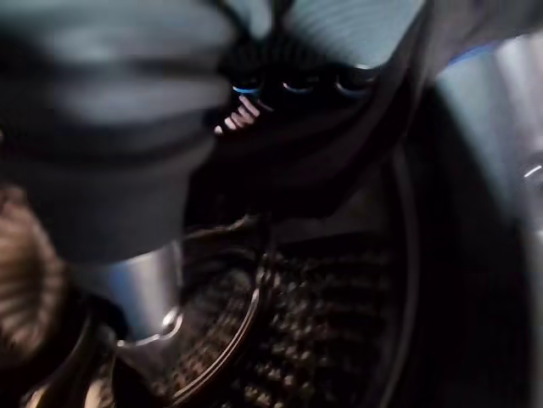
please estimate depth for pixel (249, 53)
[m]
0.065
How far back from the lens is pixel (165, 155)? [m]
0.061
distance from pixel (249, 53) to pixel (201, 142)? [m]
0.024
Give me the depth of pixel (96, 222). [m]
0.064
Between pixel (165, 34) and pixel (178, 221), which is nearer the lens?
pixel (165, 34)
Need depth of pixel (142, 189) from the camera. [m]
0.064
